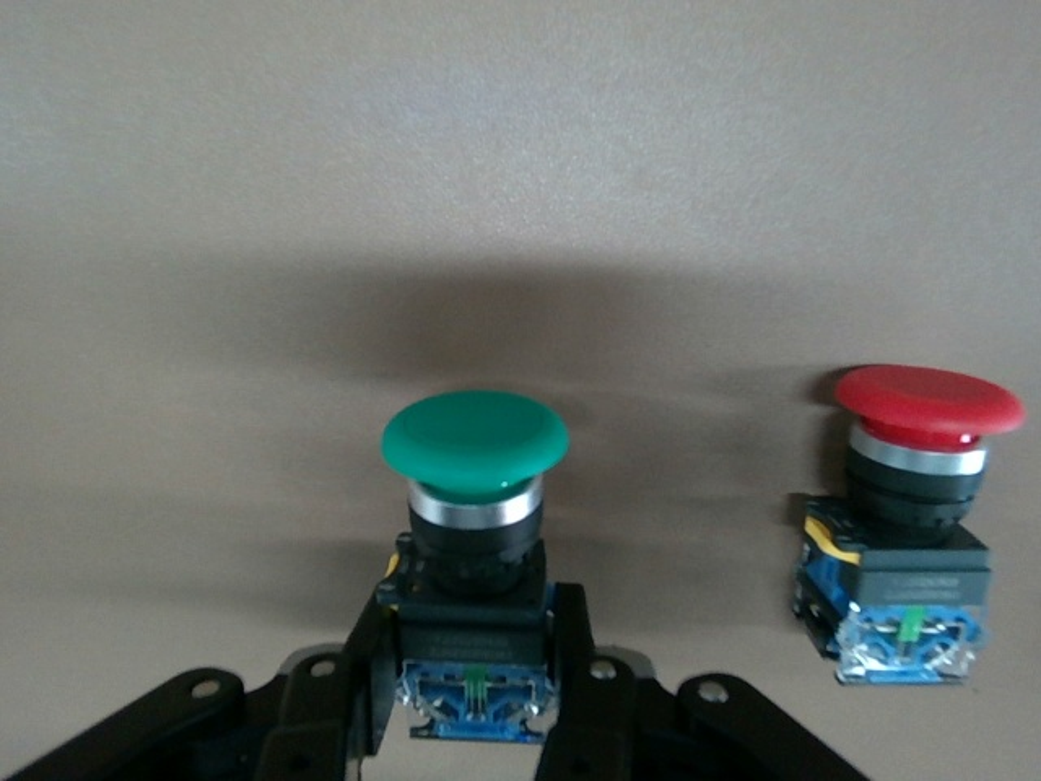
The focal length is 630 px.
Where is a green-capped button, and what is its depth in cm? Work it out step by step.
Location: (467, 443)
Opposite edges: (383, 446), (566, 446)
Size in the image = 566 - 383 = 183 px
Physical size ≈ 3.8 cm
Depth = focal length × physical size / size in the image = 630 × 3.8 / 183 = 13.1 cm
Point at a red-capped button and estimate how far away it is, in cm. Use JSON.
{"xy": [919, 407], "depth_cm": 14.6}
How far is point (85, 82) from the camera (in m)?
0.156
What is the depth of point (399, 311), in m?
0.168
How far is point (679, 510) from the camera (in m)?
0.180
